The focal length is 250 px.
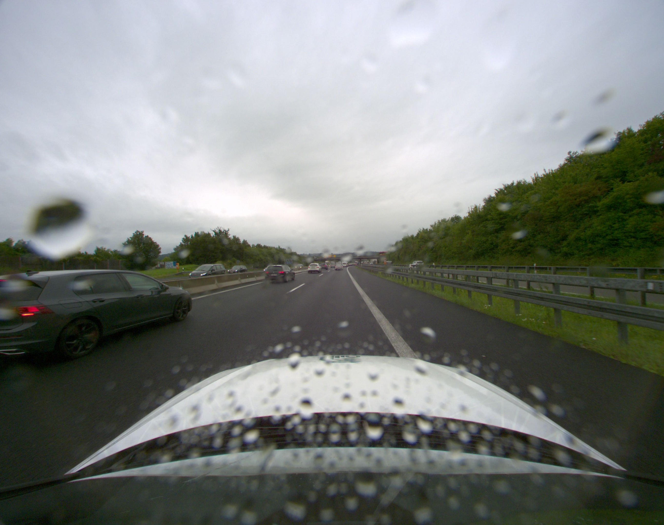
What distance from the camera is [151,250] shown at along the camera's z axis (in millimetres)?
46461

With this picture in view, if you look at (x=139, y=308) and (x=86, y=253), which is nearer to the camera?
(x=139, y=308)

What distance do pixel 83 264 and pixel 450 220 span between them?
3776 inches

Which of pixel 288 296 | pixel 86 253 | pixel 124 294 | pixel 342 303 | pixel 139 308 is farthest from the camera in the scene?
pixel 86 253

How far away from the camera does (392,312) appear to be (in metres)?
7.55

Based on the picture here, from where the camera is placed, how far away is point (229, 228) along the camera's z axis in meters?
67.7

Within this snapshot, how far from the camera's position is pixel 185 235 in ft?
224

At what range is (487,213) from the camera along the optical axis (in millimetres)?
41616

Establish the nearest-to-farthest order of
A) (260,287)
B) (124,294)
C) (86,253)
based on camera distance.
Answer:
1. (124,294)
2. (260,287)
3. (86,253)

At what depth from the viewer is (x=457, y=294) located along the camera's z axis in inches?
439

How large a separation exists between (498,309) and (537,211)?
26689mm

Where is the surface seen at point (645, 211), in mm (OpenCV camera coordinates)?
(22697, -3616, 18270)

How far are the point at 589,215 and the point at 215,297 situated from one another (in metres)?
31.0

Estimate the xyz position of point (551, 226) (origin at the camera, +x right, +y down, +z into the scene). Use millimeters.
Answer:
(22182, -3542, 25678)

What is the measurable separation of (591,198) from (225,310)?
32.3 meters

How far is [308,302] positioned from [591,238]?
2568 cm

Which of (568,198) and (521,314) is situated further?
(568,198)

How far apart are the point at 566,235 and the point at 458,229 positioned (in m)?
29.5

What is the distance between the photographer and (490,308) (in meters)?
7.71

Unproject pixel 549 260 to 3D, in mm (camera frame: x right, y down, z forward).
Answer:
(21630, -45, 25216)

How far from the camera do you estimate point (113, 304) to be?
15.8 ft

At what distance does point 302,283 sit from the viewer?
1925 centimetres

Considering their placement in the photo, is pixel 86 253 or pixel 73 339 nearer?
pixel 73 339
